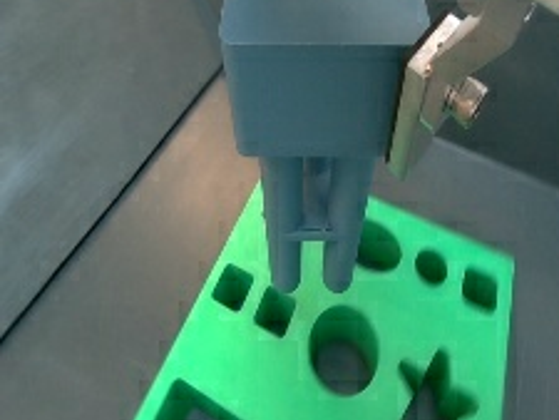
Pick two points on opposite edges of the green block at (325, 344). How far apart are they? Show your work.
True span ≈ 24.2 cm
Opposite edges: (180, 333), (505, 359)
Span in pixels = sqrt((505 - 180)^2 + (359 - 333)^2) = 326 px
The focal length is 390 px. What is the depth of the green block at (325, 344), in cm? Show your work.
Distance = focal length * true span / span in pixels = 390 * 24.2 / 326 = 29.0 cm
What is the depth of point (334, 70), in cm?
11.6
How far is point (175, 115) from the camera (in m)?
0.479
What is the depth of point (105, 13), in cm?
44.6
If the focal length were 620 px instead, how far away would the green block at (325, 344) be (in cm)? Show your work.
Distance = focal length * true span / span in pixels = 620 * 24.2 / 326 = 46.0 cm
